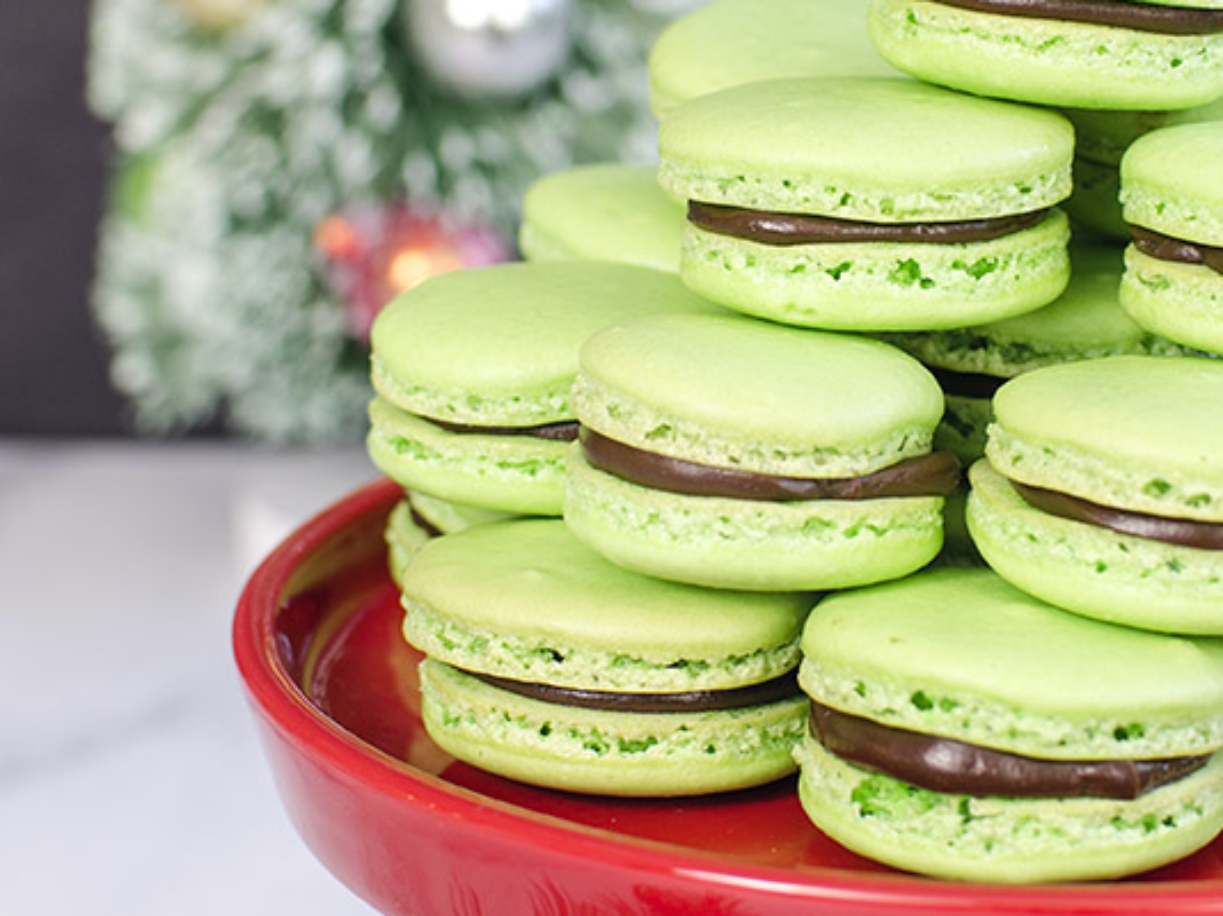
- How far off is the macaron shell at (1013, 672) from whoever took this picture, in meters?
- I'd estimate 0.344m.
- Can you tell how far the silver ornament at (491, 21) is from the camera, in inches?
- Approximately 22.8in.
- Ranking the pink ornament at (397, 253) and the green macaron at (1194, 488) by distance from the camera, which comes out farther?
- The pink ornament, I'd say.
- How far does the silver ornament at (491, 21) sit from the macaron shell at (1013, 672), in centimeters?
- My estimate is 25.9cm.
